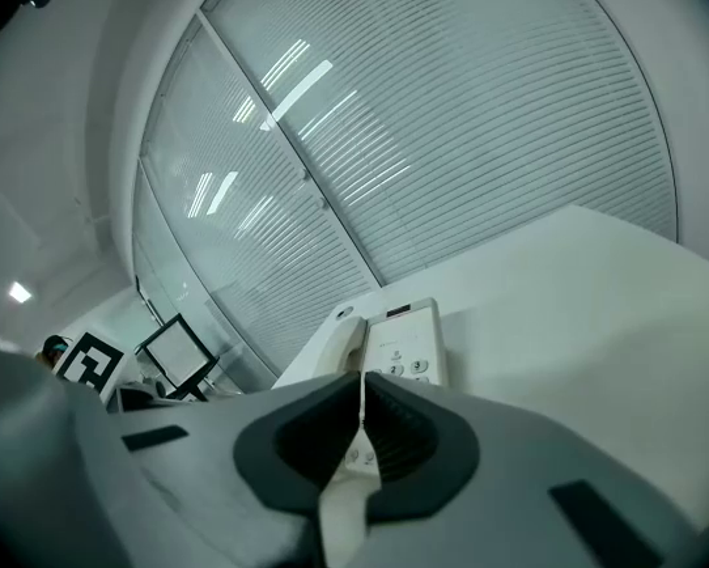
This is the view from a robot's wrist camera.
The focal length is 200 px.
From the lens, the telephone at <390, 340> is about 25.0 cm away.
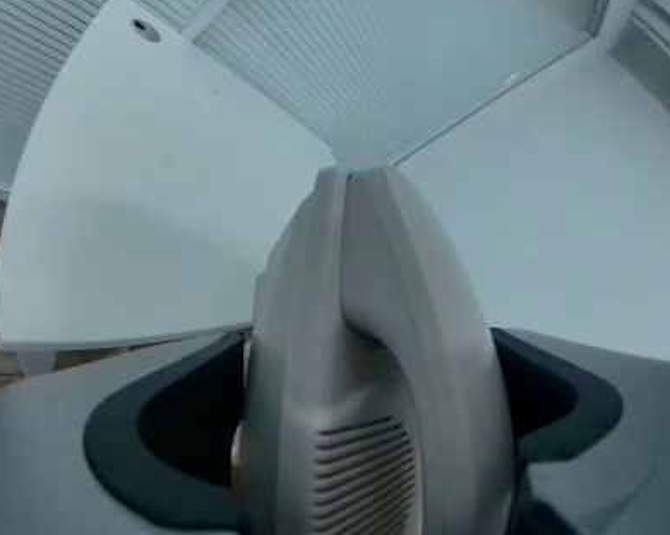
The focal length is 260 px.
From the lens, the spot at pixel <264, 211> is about 40.3 cm away.
